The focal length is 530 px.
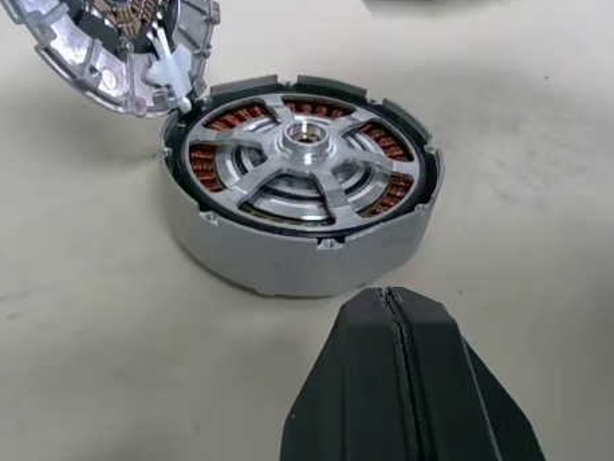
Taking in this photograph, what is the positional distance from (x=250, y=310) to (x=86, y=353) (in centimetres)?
4.6

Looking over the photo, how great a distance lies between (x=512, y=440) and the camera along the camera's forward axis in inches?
2.37

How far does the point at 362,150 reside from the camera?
0.182m

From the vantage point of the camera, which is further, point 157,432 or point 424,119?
point 424,119

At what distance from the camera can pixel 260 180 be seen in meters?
0.167

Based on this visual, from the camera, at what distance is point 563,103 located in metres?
0.266

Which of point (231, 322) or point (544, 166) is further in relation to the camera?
point (544, 166)

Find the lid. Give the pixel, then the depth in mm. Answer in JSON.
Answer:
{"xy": [97, 4], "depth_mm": 166}

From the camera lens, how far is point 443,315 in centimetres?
7.9

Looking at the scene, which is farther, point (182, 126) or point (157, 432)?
point (182, 126)

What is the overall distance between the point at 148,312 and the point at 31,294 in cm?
3.5

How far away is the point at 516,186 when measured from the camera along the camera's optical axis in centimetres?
21.3

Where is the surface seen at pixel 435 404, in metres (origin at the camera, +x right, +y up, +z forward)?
(0.016, -0.021, 0.063)

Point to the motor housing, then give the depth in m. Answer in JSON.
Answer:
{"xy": [300, 193], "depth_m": 0.168}

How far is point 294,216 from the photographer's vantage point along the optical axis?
0.162m

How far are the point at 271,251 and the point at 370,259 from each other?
0.031 metres

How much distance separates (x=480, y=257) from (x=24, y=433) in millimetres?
145

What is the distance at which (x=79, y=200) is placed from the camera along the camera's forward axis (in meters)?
0.191

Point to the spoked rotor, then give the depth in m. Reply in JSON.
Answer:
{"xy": [303, 162], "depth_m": 0.173}

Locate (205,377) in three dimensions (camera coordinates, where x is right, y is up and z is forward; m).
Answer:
(-0.027, -0.040, 0.142)
